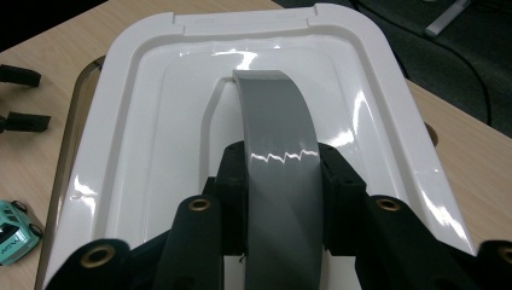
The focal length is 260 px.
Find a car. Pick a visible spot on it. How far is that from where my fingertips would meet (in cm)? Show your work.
Where the fingertips would meet: pixel (276, 160), depth ≈ 11.2 cm
Car: pixel (16, 233), depth ≈ 25.7 cm
Ahead = object depth - fingertip depth = 25.7 - 11.2 = 14.5 cm
Right of the fingertips ≈ -24.4 cm
Down from the fingertips ≈ 8.1 cm
Straight-line distance = sqrt(ahead^2 + right^2 + down^2) = sqrt(14.5^2 + (-24.4)^2 + 8.1^2) = 29.5 cm
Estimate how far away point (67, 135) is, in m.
0.34
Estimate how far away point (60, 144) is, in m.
0.33
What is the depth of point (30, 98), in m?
0.36
